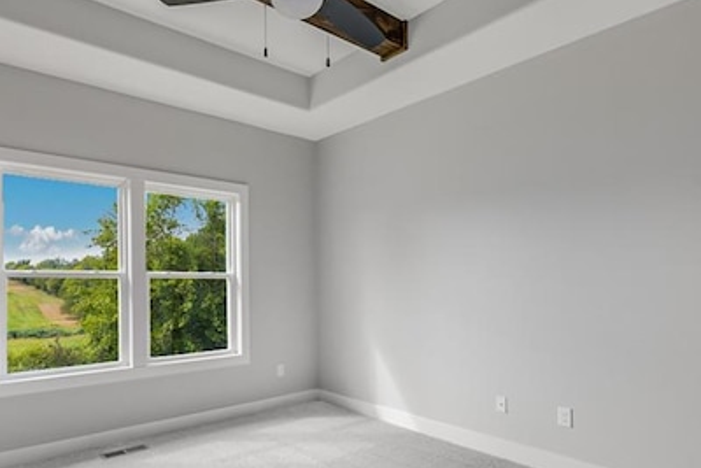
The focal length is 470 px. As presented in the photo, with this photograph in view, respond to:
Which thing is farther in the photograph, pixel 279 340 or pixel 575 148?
pixel 279 340

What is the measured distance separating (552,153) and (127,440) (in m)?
3.69

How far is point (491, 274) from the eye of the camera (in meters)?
3.64

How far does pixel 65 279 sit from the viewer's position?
3.29 m

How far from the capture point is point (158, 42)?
327 centimetres

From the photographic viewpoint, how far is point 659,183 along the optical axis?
9.79 ft

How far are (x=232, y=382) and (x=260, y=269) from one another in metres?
1.11

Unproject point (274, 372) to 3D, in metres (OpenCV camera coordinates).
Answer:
(-0.77, 1.37, 4.48)

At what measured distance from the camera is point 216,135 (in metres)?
4.25

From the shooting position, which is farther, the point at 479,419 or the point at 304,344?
the point at 304,344

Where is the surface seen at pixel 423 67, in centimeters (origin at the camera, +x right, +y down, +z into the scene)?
(47, -115, 361)

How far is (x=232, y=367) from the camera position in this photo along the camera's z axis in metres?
4.14

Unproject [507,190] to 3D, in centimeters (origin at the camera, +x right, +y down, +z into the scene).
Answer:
(107, -28, 361)

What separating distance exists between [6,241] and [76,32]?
58.2 inches

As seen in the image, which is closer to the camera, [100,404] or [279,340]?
[100,404]

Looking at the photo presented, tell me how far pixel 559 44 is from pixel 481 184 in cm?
98

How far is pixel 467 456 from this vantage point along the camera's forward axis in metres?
3.40

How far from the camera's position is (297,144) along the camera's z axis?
4.95 meters

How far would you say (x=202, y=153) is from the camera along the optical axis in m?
4.14

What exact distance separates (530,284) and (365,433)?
5.64 ft

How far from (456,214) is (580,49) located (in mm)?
1280

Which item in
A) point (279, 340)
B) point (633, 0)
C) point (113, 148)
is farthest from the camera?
point (279, 340)

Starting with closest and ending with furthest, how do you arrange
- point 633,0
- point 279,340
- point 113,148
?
point 633,0
point 113,148
point 279,340
